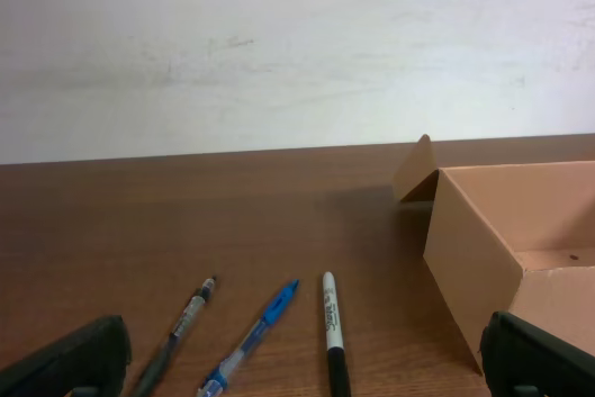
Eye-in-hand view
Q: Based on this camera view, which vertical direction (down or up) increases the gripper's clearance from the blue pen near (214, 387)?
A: Up.
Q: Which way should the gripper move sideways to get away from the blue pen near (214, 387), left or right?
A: Right.
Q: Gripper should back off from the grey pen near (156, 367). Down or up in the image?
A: Up.
